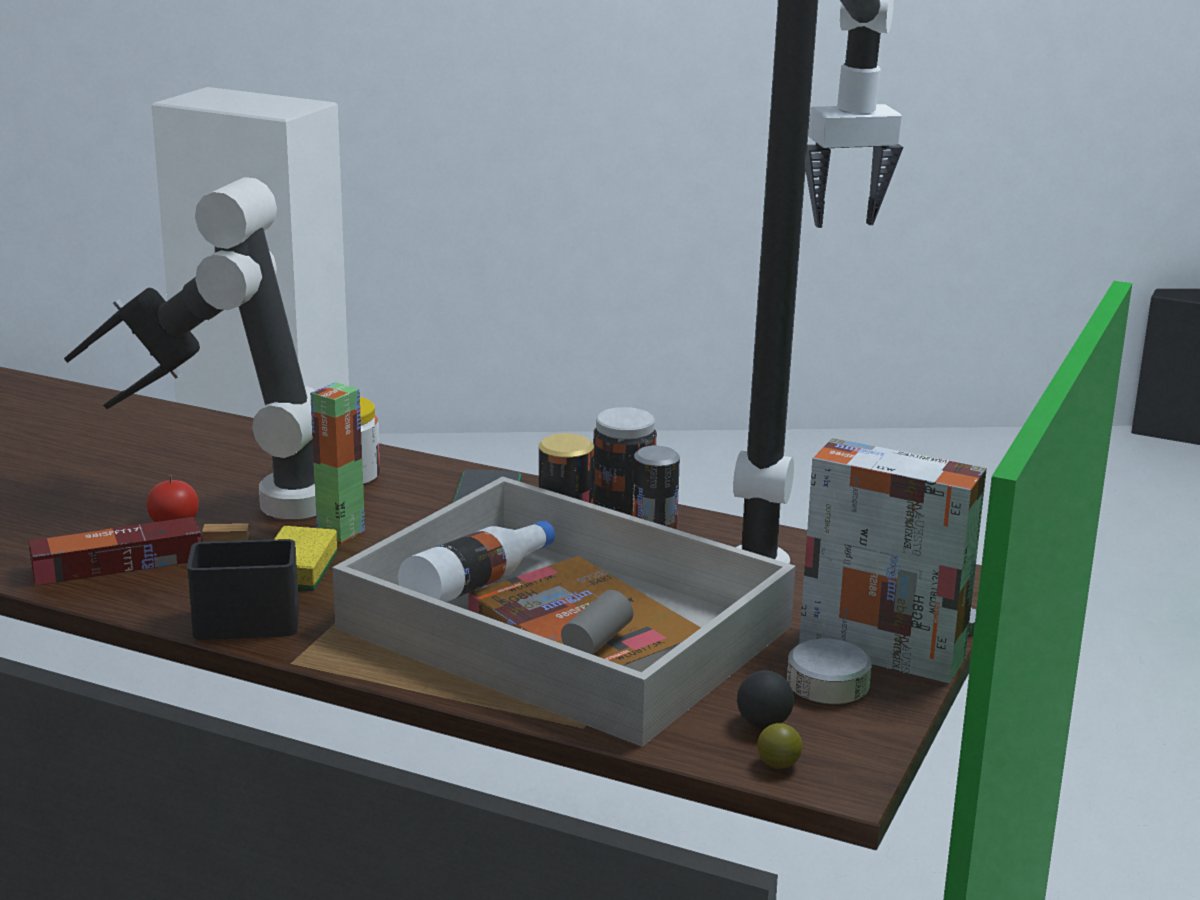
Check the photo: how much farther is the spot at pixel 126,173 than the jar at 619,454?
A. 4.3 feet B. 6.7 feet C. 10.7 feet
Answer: B
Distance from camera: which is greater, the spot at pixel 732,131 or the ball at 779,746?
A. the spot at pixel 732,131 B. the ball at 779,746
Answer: A
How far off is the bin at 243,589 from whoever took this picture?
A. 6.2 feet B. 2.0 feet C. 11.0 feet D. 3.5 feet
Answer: A
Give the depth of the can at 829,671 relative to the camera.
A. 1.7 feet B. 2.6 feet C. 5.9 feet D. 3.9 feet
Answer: C
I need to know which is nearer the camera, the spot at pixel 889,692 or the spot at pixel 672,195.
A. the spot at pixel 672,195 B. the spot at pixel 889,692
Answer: B
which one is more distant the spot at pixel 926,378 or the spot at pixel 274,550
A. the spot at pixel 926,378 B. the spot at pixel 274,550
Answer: A
